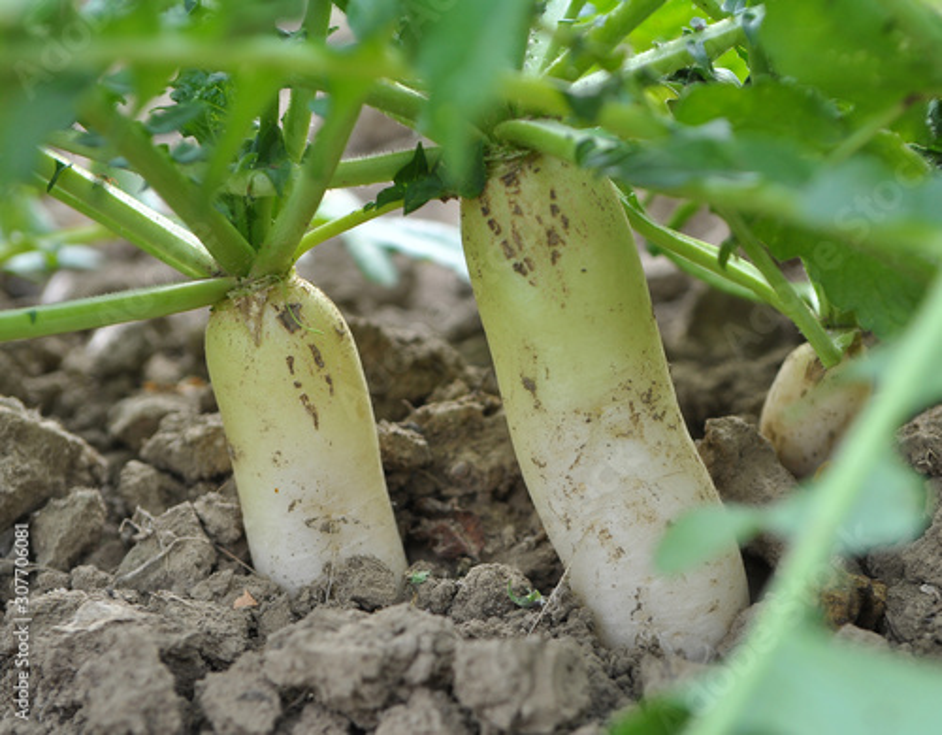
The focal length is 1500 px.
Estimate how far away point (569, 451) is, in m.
0.543
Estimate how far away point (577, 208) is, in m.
0.530
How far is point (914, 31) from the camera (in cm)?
44.4
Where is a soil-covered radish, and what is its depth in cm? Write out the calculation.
Position in the image: (594, 402)
Opposite edges: (515, 161), (684, 654)
Size in pixels = √((684 − 515)² + (654 − 161)²) = 521 px
True size ≈ 18.8 cm
Depth = focal length × true size ÷ size in pixels = 1500 × 18.8 ÷ 521 = 54.1 cm
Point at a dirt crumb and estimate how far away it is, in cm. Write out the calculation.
Position in the image: (68, 528)
Opposite edges: (38, 562), (98, 492)
Size in pixels = √((98 − 38)² + (562 − 492)²) = 92 px
True size ≈ 3.7 cm
Depth = focal length × true size ÷ size in pixels = 1500 × 3.7 ÷ 92 = 60.3 cm
